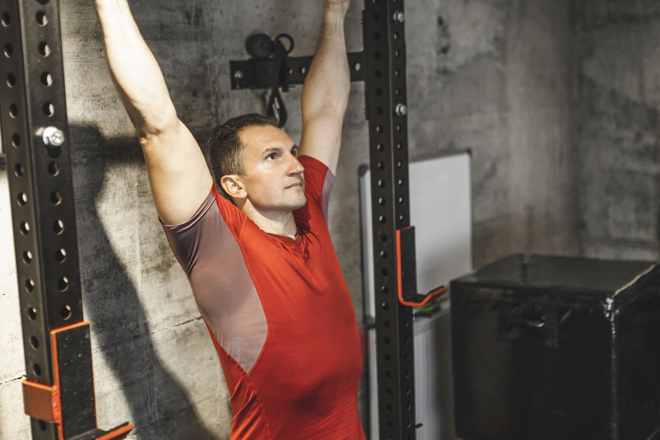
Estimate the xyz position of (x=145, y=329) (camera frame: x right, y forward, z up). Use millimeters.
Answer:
(-542, 2191, -322)

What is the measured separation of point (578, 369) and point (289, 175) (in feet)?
3.79

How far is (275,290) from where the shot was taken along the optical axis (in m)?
1.82

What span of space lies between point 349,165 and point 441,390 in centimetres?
99

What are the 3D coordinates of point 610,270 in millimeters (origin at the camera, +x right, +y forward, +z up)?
(972, 2604, -177)

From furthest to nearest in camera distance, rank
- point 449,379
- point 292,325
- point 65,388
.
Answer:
point 449,379 → point 292,325 → point 65,388

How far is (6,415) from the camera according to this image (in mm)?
1866

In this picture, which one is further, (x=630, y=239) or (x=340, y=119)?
(x=630, y=239)

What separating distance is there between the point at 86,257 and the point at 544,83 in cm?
316

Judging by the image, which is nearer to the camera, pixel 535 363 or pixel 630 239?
pixel 535 363

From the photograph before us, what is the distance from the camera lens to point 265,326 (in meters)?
1.79

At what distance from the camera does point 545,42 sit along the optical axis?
4.35 m

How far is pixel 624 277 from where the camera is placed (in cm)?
249

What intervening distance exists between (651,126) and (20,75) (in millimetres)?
4076

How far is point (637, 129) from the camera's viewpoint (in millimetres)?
4521

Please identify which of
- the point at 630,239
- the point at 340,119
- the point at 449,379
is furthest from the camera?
the point at 630,239

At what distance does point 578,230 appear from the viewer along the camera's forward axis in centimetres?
480

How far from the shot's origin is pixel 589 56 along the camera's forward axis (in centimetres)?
464

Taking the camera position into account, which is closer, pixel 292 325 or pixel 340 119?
pixel 292 325

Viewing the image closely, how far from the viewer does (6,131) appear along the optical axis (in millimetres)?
1253

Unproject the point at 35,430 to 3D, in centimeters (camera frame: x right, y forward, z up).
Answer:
(-51, 130, -37)

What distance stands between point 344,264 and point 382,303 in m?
0.78

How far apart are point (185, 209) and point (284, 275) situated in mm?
360
